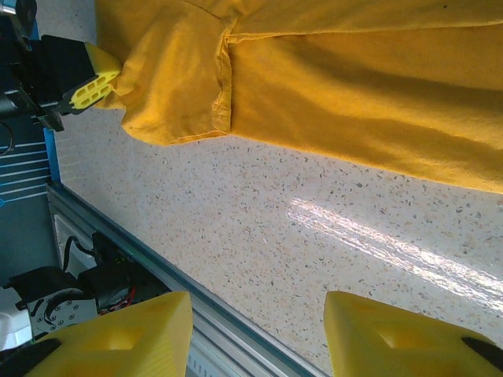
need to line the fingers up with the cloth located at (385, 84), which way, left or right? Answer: right
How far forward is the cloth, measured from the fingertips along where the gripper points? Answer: roughly 129mm
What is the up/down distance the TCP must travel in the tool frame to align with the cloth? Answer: 48mm up
